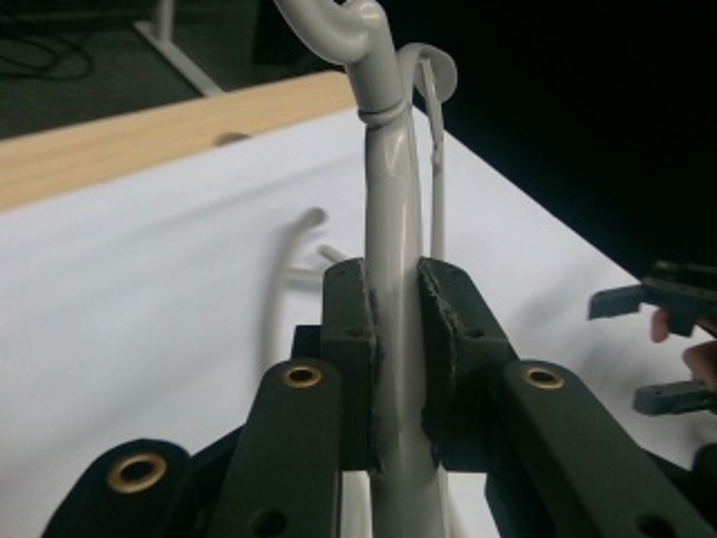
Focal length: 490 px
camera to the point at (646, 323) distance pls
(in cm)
50.6 centimetres
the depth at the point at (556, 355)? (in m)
0.432 metres
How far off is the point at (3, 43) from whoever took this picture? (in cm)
151.4 centimetres
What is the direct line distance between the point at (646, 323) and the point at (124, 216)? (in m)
0.507 metres
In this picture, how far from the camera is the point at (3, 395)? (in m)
0.266 metres
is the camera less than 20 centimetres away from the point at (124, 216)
No
